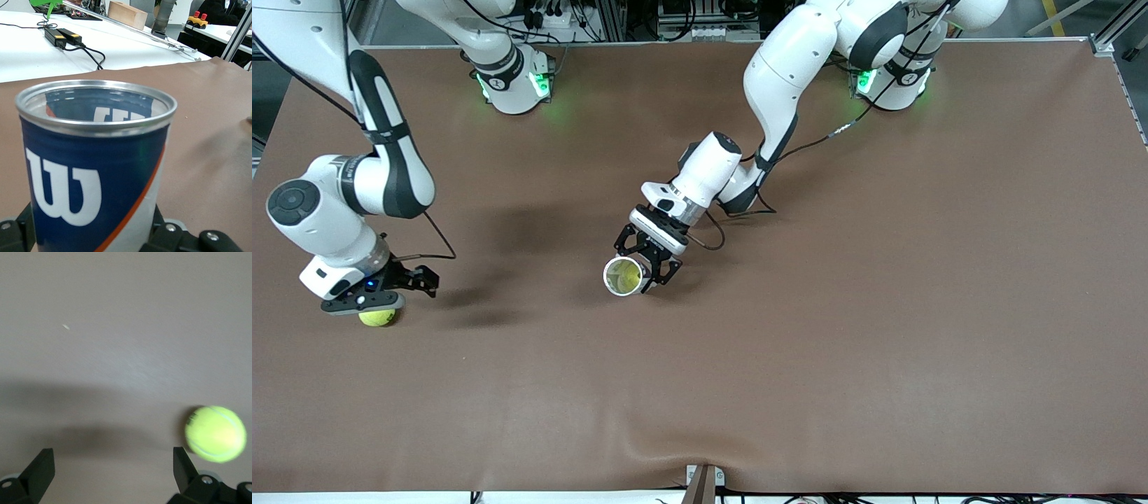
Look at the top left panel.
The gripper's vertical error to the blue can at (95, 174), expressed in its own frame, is 5.2 centimeters up.
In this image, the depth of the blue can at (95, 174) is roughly 8.6 centimeters.
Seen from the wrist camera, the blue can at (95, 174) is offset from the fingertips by 0.5 centimeters right.
